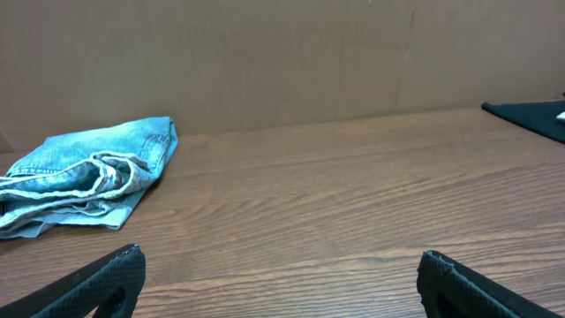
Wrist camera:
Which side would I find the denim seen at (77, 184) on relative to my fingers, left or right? Left
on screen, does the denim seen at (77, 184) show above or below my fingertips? Above
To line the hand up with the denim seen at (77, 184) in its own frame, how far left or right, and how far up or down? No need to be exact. Left: 0.26 meters, down: 0.11 meters
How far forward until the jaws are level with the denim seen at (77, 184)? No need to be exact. Approximately 0.23 meters
